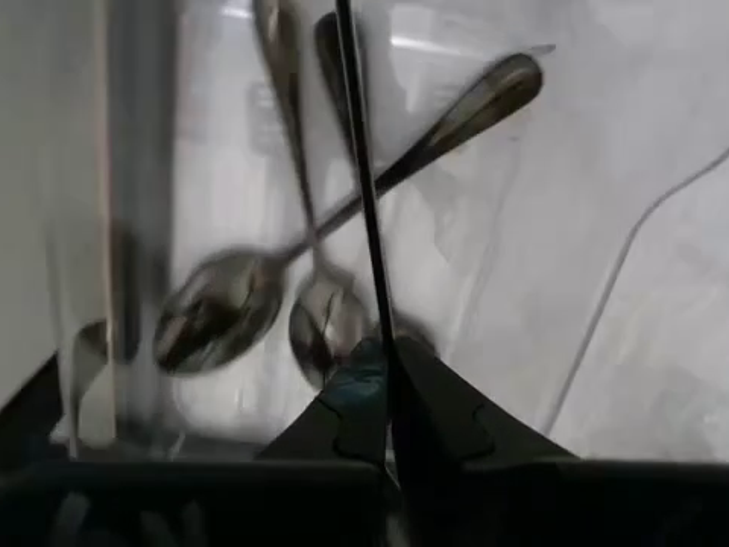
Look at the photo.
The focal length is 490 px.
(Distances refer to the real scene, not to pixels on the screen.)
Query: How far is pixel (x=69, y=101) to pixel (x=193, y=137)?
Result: Around 0.052 meters.
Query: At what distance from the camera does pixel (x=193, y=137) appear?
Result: Around 0.199 meters.
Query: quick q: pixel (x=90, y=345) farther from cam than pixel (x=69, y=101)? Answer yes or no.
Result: Yes.
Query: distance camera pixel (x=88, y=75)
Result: Around 0.187 meters.
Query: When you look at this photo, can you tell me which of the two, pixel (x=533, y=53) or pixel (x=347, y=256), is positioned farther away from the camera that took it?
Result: Pixel (x=347, y=256).
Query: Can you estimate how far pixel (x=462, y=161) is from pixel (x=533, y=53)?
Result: Around 0.048 meters.
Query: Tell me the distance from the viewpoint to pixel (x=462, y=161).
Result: Around 0.209 meters.
